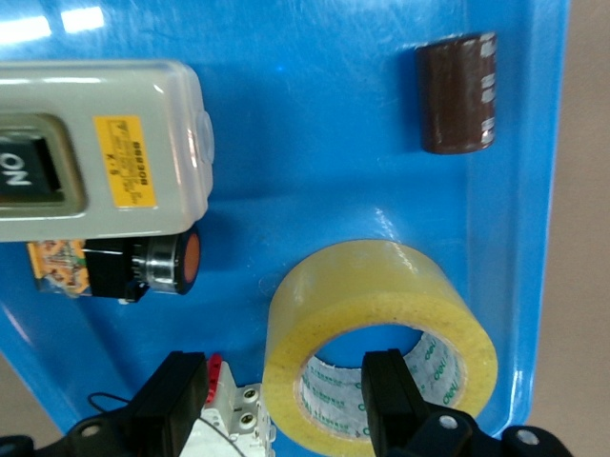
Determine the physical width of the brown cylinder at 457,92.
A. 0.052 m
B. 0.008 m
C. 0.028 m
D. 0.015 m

C

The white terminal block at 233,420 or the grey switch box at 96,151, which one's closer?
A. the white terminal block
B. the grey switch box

B

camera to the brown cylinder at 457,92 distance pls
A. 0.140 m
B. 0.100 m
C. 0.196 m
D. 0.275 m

A

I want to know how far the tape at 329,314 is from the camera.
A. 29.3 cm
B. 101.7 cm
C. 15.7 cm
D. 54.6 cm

C

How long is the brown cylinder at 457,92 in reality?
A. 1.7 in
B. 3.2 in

A

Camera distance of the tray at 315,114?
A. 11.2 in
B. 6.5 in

B

